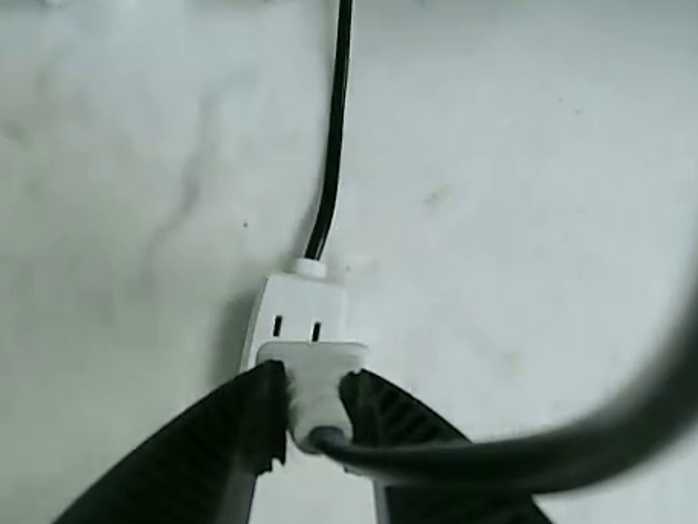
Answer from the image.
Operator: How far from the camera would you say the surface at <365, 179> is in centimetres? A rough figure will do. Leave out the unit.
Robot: 24
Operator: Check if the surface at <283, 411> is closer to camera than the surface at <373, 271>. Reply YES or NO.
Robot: YES
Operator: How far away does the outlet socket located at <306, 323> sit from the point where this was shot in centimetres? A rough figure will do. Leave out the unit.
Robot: 22
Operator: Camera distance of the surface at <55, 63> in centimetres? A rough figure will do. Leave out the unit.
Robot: 24
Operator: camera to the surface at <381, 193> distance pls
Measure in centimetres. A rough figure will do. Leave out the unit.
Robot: 24
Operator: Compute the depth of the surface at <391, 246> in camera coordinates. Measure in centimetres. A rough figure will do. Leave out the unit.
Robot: 24
